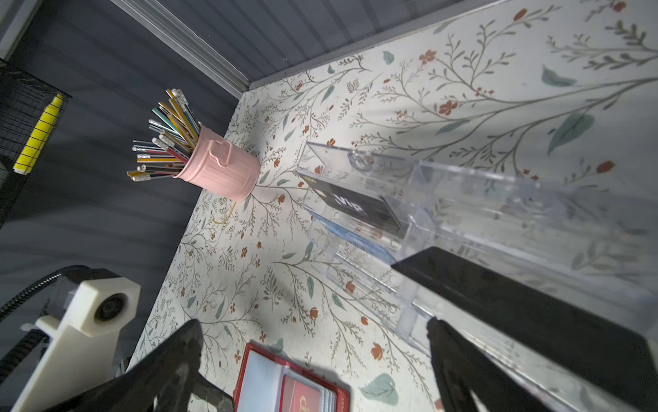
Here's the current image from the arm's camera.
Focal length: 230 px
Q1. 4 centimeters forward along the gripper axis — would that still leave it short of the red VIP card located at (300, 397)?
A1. yes

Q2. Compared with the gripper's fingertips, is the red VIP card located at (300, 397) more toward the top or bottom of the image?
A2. bottom

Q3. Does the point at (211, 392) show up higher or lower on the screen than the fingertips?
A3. lower

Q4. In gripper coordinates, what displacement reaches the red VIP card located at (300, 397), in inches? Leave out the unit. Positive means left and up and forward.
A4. [0.7, -6.4, 2.2]

